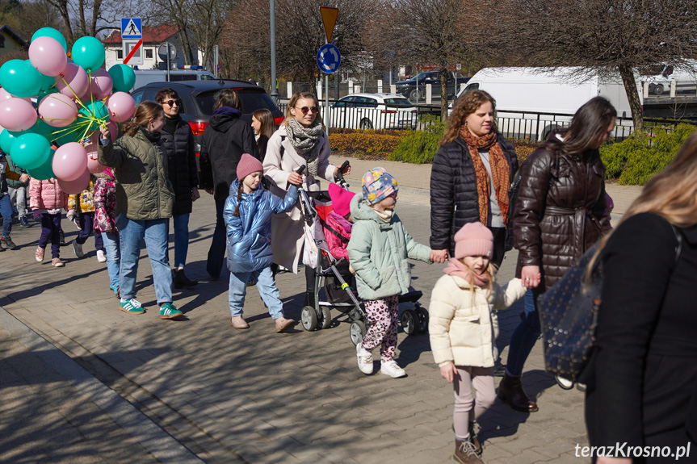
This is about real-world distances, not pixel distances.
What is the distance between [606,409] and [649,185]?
0.64 m

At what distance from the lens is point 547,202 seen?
4.34m

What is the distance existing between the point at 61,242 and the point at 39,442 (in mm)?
6858

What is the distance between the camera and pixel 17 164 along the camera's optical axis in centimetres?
638

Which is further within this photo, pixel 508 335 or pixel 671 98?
pixel 671 98

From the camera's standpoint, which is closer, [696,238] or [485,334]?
[696,238]

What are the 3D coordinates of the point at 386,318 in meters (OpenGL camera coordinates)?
(0.26, -0.60, -5.21)

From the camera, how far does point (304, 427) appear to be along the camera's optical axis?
4.56 metres

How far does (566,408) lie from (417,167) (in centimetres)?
1314

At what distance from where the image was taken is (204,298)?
7.73 metres

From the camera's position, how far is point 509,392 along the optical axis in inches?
186

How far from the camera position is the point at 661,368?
6.50ft

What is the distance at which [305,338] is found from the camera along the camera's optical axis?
20.8ft

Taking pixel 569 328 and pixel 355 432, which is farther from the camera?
pixel 355 432

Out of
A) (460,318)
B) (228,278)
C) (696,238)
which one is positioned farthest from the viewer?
(228,278)

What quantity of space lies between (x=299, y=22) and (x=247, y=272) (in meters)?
22.5

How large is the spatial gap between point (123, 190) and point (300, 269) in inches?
104

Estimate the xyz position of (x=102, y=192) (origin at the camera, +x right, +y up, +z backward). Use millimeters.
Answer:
(-2598, 417, -7891)

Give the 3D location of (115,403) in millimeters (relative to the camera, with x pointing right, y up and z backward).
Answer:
(-1563, -1147, -5012)

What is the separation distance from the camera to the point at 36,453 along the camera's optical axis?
4312 millimetres

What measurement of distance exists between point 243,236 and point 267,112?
2574 millimetres

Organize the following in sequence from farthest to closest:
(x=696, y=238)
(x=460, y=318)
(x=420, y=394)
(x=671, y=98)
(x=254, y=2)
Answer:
1. (x=254, y=2)
2. (x=671, y=98)
3. (x=420, y=394)
4. (x=460, y=318)
5. (x=696, y=238)

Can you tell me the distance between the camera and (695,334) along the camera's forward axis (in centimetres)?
196
